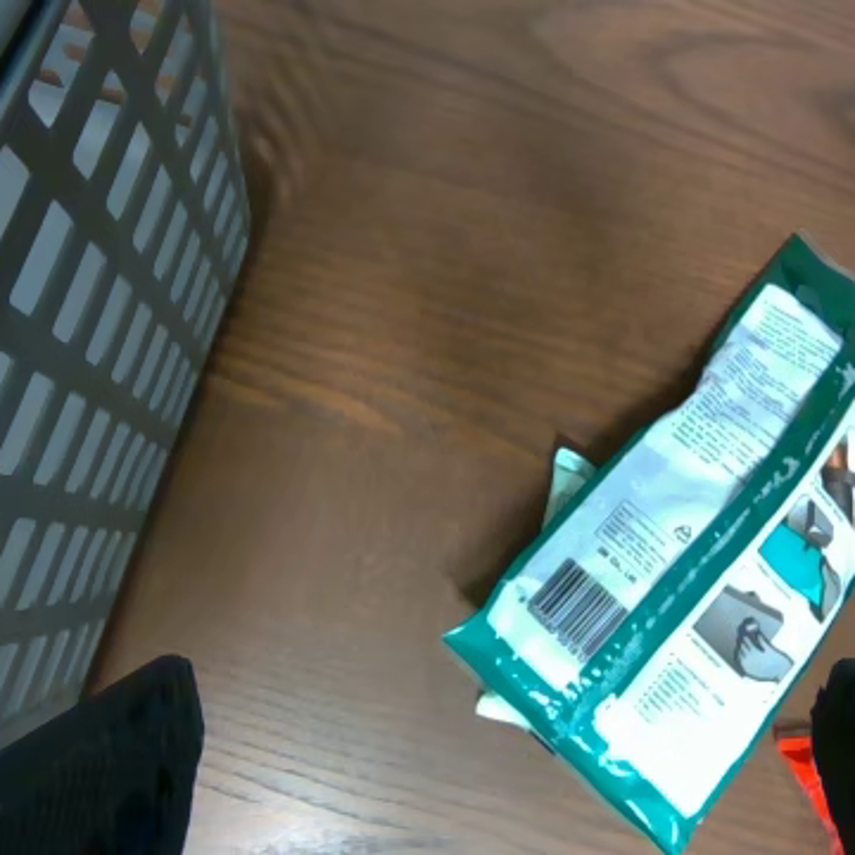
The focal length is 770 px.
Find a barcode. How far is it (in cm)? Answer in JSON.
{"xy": [573, 604], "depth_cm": 33.8}
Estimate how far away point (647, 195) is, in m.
0.432
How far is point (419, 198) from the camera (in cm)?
41.7
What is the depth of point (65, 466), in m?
0.224
